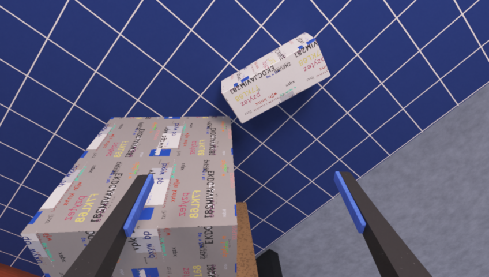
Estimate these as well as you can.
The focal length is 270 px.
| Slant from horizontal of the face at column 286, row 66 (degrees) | 0 |
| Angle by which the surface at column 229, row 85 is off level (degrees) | 90 |
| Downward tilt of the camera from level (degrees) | 59 |
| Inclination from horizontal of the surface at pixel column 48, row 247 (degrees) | 0 |
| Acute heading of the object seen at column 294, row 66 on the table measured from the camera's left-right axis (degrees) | 30 |
